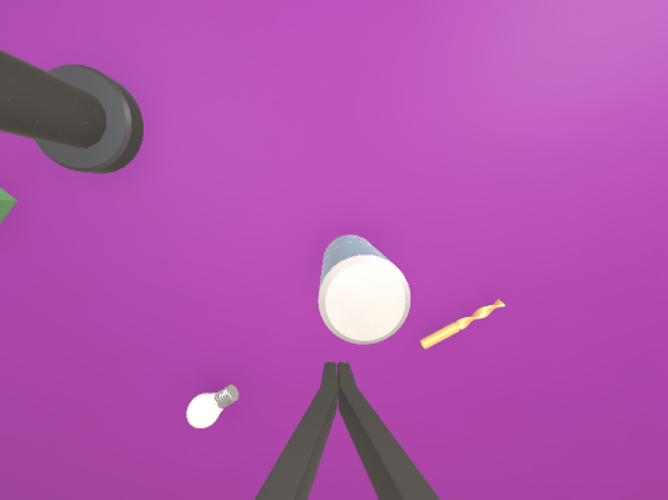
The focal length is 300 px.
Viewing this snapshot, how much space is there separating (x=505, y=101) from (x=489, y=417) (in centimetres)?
32.7

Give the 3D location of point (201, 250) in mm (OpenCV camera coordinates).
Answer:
(-132, 0, 295)

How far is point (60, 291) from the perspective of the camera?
299 millimetres

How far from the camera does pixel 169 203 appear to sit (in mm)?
288

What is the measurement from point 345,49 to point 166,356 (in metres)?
0.350

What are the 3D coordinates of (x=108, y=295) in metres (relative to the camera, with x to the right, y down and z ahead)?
(-0.228, 0.046, 0.300)

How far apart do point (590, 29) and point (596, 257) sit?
0.215 meters

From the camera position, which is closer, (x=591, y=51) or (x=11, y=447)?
(x=591, y=51)

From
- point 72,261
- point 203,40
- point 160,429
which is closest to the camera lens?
point 203,40

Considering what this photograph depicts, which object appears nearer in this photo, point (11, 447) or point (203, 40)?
point (203, 40)

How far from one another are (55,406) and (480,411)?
0.457 metres

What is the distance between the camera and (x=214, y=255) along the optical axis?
296 millimetres

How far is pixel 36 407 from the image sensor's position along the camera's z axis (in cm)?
31.6

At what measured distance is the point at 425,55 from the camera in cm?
27.2

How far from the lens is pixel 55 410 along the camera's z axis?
31.7 centimetres

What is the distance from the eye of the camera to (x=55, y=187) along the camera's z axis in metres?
0.284

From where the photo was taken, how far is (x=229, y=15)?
265mm

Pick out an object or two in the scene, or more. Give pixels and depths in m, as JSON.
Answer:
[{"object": "can", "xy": [361, 292], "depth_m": 0.165}, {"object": "bulb", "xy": [210, 406], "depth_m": 0.291}]
